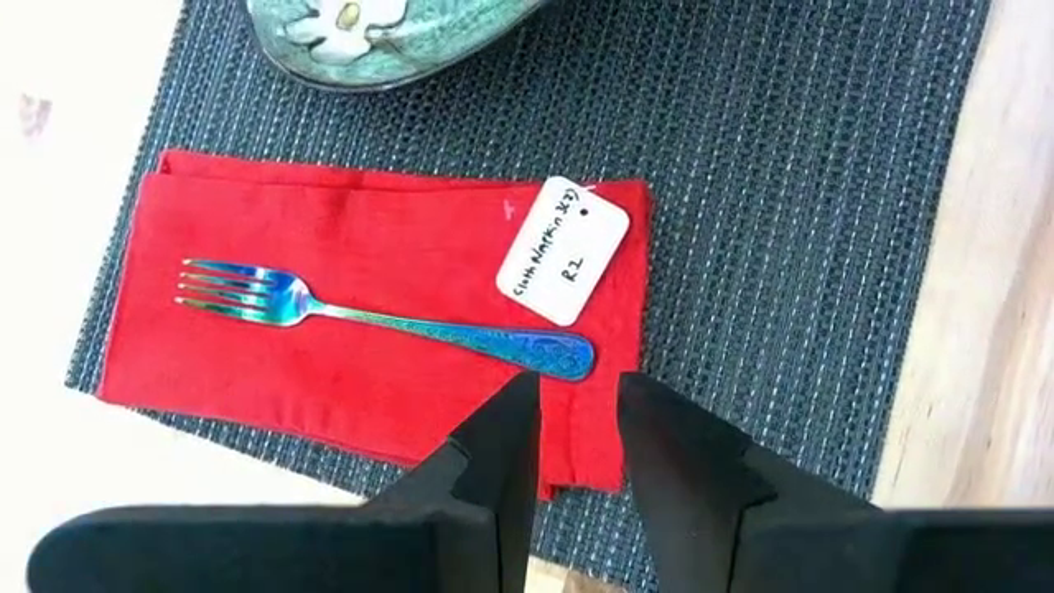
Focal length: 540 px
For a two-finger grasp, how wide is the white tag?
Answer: 1.4 inches
